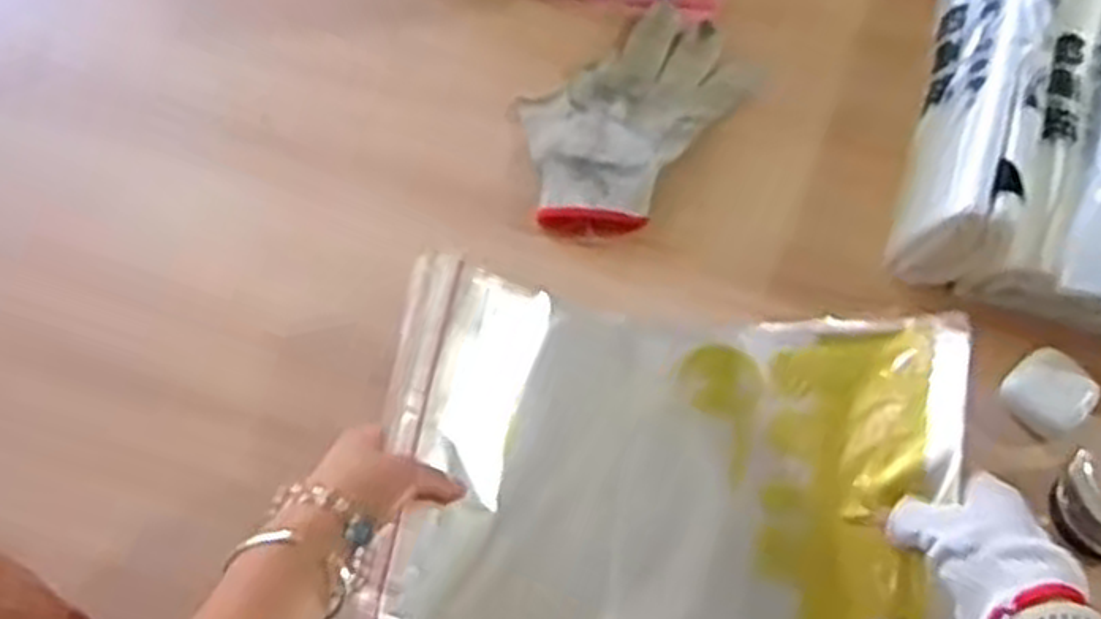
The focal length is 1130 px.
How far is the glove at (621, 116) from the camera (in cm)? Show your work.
Edge pixels: (536, 221), (749, 67)
Real size ≈ 17.5 cm
Apparent size = √((749 − 536)² + (221 − 67)²) = 263 px
Distance from the camera = focal length × real size ÷ apparent size = 1130 × 17.5 ÷ 263 = 75.2 cm
